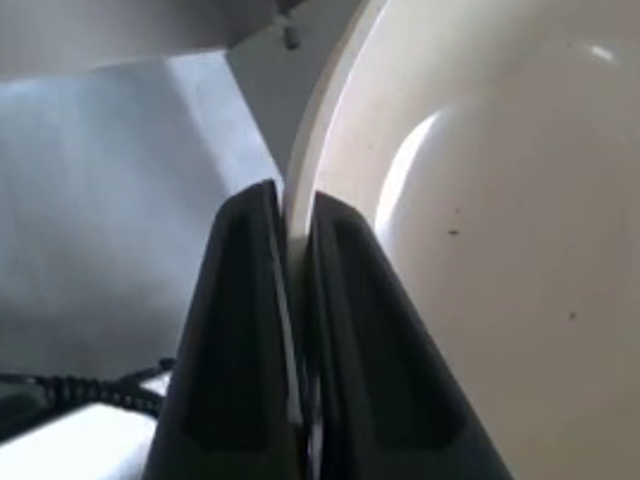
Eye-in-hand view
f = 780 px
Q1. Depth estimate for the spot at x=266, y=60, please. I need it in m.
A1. About 0.815 meters.

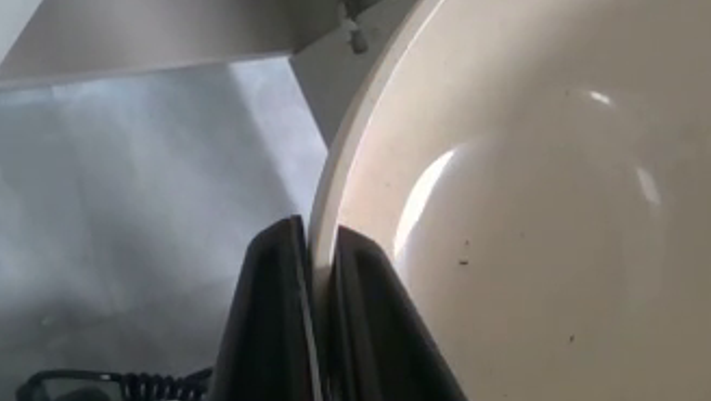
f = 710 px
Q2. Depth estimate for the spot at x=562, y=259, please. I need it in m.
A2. About 0.183 meters.

